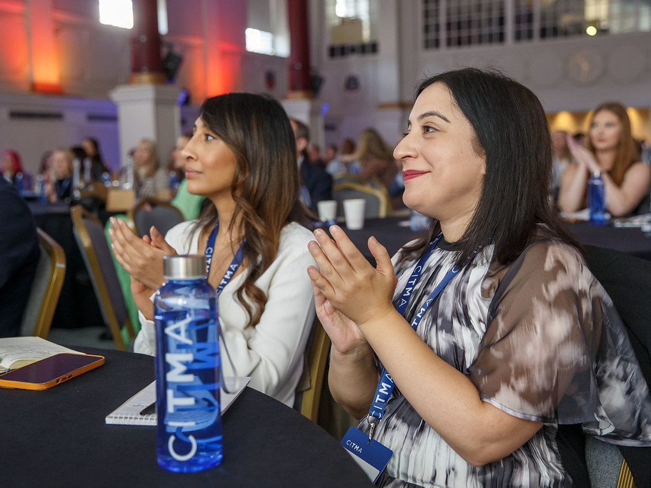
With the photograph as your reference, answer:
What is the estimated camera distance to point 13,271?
1.72 meters

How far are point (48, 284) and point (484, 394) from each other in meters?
1.30

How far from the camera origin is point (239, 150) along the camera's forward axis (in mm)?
1696

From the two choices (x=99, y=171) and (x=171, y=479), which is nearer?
(x=171, y=479)

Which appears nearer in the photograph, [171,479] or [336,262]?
[171,479]

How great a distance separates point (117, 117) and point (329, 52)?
644 centimetres

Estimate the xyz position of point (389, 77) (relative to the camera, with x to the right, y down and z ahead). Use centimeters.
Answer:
(151, -395, 1548)

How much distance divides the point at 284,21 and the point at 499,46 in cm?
500

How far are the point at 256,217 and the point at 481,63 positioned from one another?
65 centimetres

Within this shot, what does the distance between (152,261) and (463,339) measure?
2.06 feet

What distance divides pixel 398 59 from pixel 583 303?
1511 cm

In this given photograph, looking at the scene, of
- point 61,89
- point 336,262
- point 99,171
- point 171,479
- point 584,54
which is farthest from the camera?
point 584,54

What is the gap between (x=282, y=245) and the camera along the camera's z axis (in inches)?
64.0

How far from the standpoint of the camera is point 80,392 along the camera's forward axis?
37.8 inches

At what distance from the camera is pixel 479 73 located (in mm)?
1126

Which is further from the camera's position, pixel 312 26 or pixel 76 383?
pixel 312 26

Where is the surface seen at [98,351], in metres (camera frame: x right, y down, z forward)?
(-0.43, 0.20, 1.21)

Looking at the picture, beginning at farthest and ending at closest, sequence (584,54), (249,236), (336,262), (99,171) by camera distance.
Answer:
(584,54), (99,171), (249,236), (336,262)

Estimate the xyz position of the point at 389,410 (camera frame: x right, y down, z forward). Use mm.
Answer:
(111, 288, 1127)

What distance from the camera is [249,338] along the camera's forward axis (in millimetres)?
1543

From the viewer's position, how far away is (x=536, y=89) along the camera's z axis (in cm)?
1467

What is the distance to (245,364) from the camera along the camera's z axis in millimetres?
1383

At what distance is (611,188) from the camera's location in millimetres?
3303
